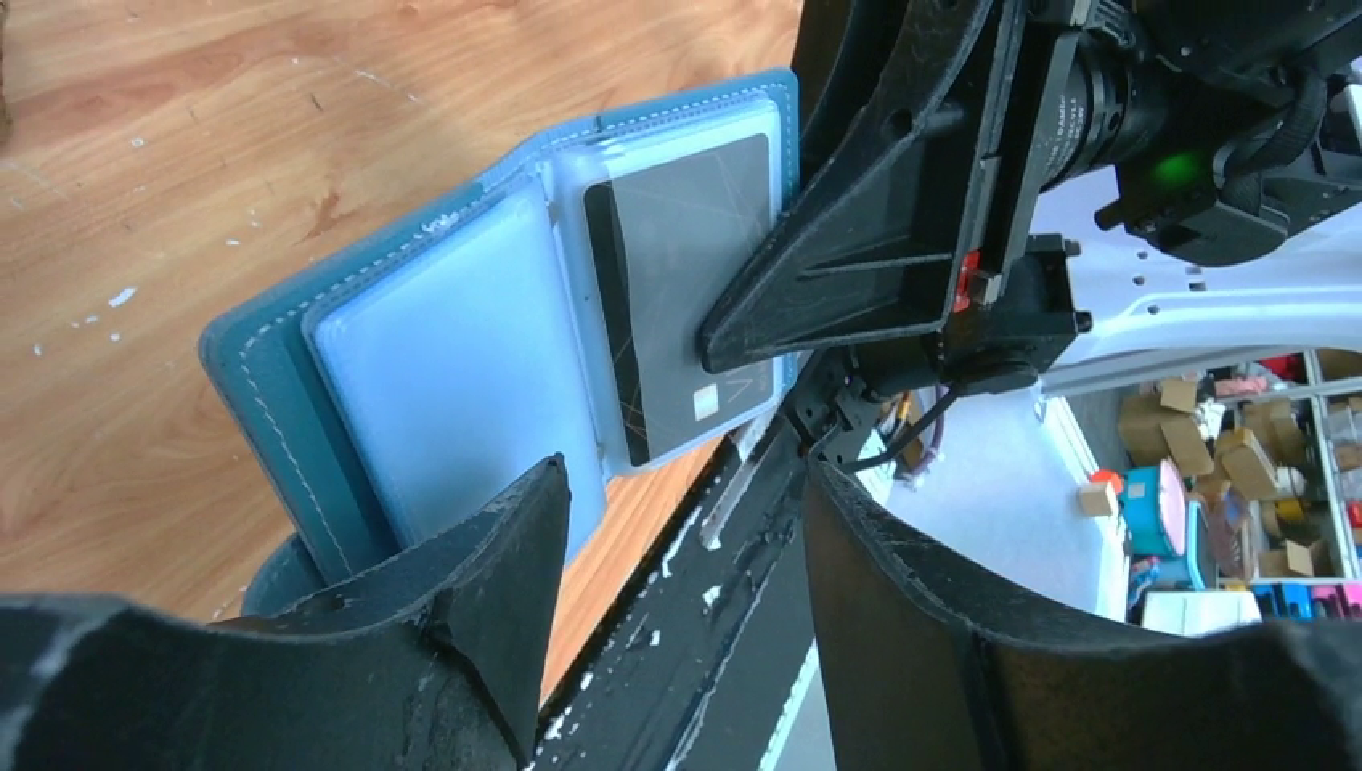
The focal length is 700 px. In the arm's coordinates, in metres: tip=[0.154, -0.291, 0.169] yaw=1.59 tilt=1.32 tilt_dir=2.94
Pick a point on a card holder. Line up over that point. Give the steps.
Card holder: at (479, 346)
Spot straight below the gripper: (404, 543)
Offset right in the image ≈ -0.048 m (as if seen from straight overhead; perspective puts the point's pixel right of the landing spot)
Offset up in the image ≈ 0.017 m
Image right, in the arm's axes = (cos(yaw), sin(yaw)) = (cos(1.59), sin(1.59)) = (-0.019, 1.000)
Image up, in the arm's axes = (-sin(yaw), cos(yaw)) = (-1.000, -0.019)
Move = offset right × image right + offset up × image up = -0.048 × (-0.019, 1.000) + 0.017 × (-1.000, -0.019) = (-0.016, -0.048) m
Goal = tip + move = (0.154, -0.291) + (-0.016, -0.048) = (0.138, -0.339) m
Distance to move = √((-0.016)² + (-0.048)²) = 0.051 m
Lined up to begin with (within 0.02 m)? 0.051 ≥ 0.02, so no
